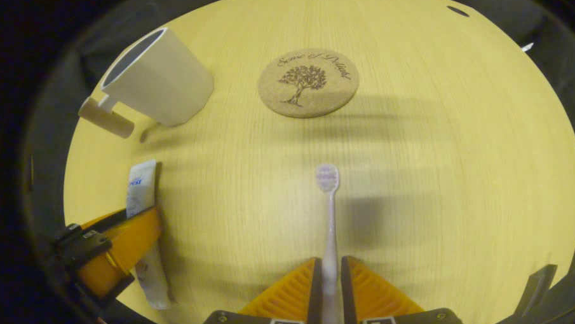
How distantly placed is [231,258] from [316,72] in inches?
7.82

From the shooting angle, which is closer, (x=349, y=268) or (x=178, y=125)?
(x=349, y=268)

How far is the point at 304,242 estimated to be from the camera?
0.456 feet

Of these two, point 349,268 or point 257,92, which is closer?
point 349,268

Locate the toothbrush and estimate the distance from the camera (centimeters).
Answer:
(330, 271), 12.1 centimeters

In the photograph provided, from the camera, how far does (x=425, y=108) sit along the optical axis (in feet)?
0.479

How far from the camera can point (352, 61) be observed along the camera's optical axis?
177 mm

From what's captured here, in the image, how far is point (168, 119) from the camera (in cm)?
17.7

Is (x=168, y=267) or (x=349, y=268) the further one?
(x=168, y=267)

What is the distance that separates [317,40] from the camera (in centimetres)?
19.6

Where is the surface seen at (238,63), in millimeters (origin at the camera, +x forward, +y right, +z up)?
(209, -62, 129)

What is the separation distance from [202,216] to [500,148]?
0.289 metres

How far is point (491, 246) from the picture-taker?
3.73 inches

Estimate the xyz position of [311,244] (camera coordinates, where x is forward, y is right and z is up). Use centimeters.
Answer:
(13.7, 1.5, -6.7)

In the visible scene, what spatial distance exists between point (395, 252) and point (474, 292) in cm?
10.6

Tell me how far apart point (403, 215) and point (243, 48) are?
0.881 ft

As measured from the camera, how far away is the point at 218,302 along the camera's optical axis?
5.49 inches

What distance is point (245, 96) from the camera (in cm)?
18.9
